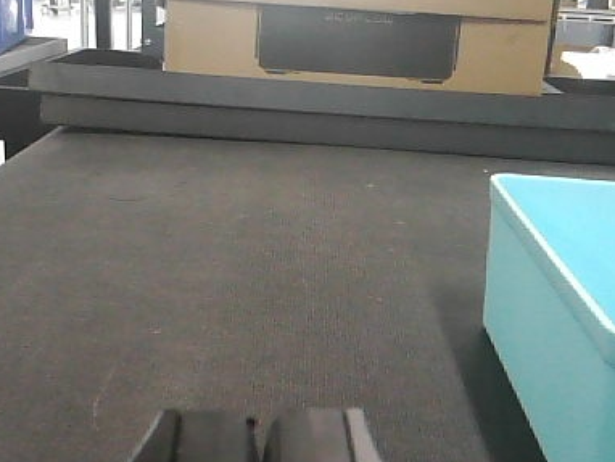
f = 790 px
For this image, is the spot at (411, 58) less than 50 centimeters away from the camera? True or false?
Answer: False
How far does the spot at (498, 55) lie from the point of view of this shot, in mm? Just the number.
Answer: 972
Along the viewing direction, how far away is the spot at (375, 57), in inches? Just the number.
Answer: 37.8
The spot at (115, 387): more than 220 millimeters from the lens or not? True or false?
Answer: True
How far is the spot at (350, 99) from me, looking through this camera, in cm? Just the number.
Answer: 94.3
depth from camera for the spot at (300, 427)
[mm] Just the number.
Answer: 101
